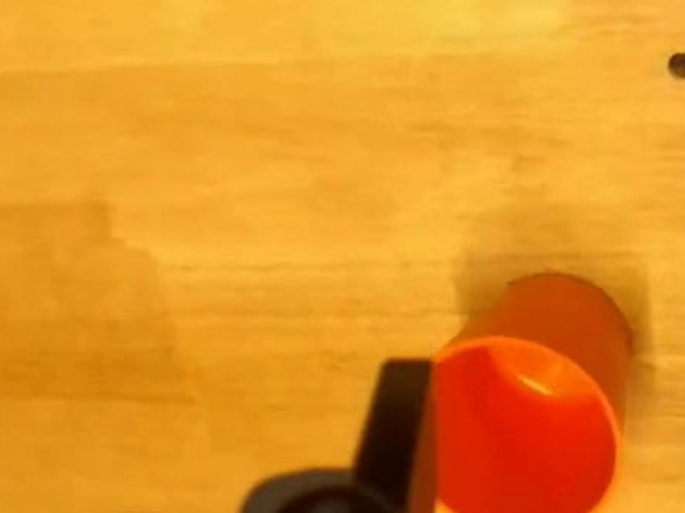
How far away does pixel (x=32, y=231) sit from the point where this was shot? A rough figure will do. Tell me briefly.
It's 519 mm away.
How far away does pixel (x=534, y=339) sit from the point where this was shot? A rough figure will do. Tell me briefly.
It's 362 mm away.
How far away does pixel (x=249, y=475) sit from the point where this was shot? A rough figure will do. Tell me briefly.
It's 527 mm away.
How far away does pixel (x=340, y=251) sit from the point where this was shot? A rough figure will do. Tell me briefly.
It's 464 mm away.
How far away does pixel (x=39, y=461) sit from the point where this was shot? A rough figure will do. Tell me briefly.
It's 570 mm away.
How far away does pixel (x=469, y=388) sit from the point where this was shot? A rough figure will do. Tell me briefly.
It's 435 mm away.
